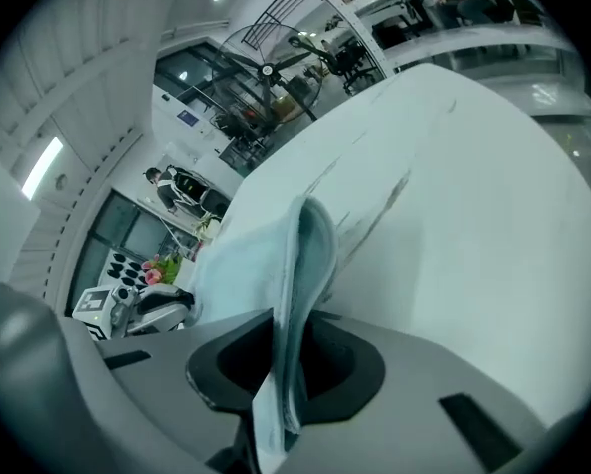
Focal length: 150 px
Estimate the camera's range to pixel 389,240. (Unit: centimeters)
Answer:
About 9.9cm.
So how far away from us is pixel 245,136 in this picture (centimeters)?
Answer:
About 326.0cm.
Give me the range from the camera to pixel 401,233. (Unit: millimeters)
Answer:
About 95mm.
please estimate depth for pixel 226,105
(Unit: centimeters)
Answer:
About 319.8cm.
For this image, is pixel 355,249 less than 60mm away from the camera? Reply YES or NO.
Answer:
NO.
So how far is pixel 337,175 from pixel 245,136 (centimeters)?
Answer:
About 415.0cm.
